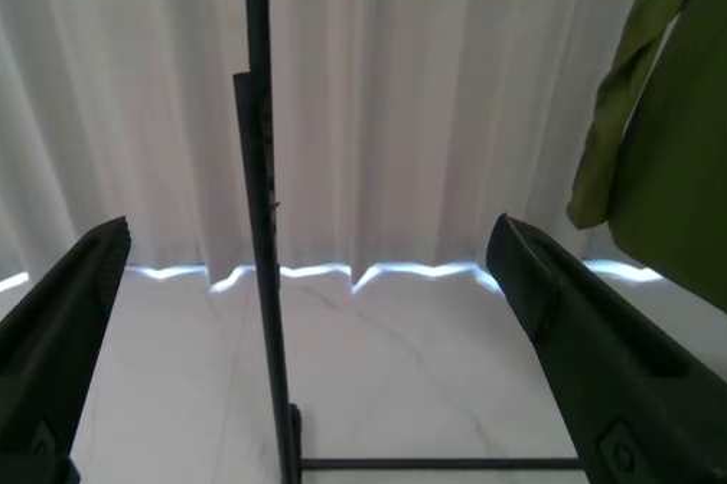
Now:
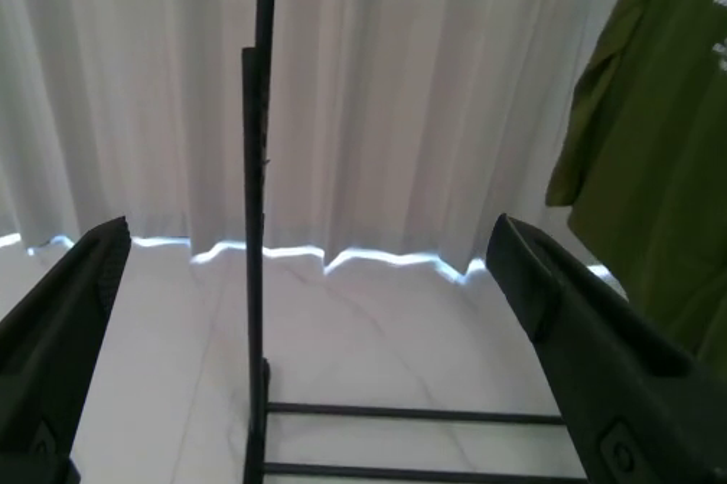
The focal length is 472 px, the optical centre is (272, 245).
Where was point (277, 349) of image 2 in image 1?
[306, 393]
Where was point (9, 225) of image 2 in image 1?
[17, 264]
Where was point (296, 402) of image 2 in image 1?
[333, 457]
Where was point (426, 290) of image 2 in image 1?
[467, 305]
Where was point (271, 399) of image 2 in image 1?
[305, 455]
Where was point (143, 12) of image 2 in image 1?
[134, 29]
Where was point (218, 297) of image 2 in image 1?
[239, 330]
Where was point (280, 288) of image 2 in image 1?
[306, 316]
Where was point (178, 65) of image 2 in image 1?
[176, 83]
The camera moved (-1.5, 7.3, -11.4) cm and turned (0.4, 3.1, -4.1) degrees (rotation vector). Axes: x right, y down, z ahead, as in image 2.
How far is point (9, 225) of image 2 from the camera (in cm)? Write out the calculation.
Match in image 1: (17, 264)
Lens distortion: small
Corrected for the turn = (17, 264) rotated by (-0.4, -3.1, 4.1) degrees = (-18, 248)
Parallax in x = -18 - 9 = -27 px
Pixels from centre = -18 - 272 = -290 px
Depth = (focal length · move right - pixels from centre · move ahead) / parallax = (472 · (-1.5) - (-290) · (-11.4)) / (-27) = (-708 - 3306) / (-27) = -4014 / (-27) = 148.7 cm
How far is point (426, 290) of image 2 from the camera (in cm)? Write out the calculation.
Match in image 1: (467, 305)
Lens distortion: small
Corrected for the turn = (467, 305) rotated by (-0.4, -3.1, 4.1) degrees = (433, 320)
Parallax in y = 320 - 290 = 30 px
Pixels from centre = 320 - 245 = 75 px
Depth = (focal length · move down - pixels from centre · move ahead) / parallax = (472 · 7.3 - 75 · (-11.4)) / 30 = (3445.6 - (-855)) / 30 = 4300.6 / 30 = 143.4 cm
